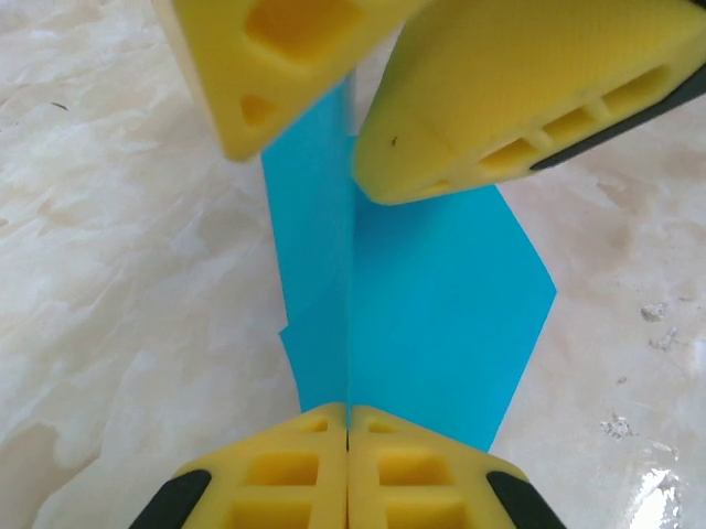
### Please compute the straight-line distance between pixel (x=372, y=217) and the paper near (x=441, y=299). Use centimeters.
4.2 cm.

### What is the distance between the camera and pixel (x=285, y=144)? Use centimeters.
19.1 cm.

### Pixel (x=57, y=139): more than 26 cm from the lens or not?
No.

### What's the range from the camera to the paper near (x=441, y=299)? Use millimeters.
155 mm.

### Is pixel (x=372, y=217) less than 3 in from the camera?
No.

